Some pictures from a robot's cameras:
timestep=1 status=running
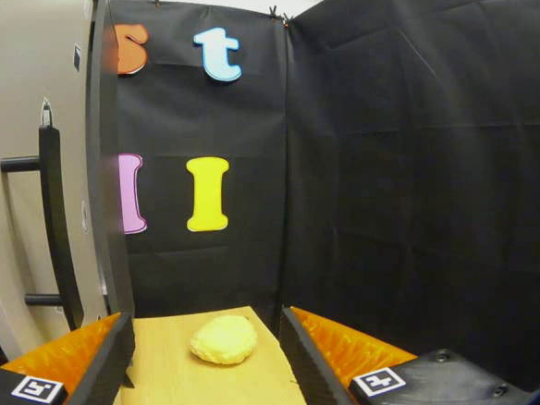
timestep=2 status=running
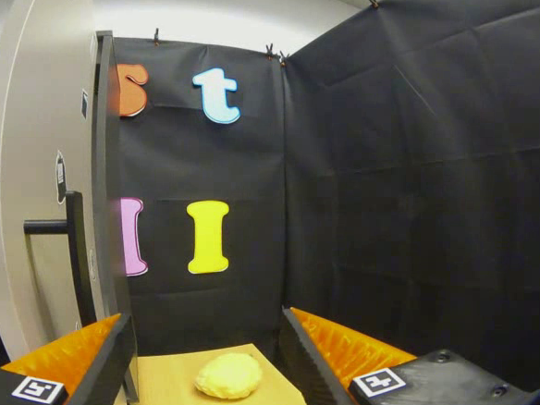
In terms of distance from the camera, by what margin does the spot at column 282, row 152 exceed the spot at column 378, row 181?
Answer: roughly 44 cm
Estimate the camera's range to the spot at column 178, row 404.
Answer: roughly 59 cm
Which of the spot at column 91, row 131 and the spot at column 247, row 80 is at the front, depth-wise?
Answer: the spot at column 91, row 131
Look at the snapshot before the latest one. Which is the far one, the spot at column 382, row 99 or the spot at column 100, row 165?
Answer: the spot at column 382, row 99
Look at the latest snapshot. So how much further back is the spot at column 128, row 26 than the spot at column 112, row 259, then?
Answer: roughly 60 cm
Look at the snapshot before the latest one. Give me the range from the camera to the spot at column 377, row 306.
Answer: roughly 89 cm
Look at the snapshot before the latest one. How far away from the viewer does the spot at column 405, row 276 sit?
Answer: roughly 80 cm
